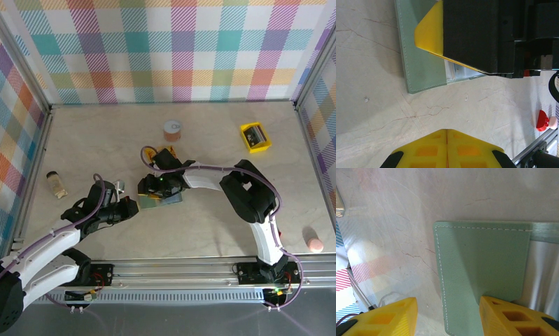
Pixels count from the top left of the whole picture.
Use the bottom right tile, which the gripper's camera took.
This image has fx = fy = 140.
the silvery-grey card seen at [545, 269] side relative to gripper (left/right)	right
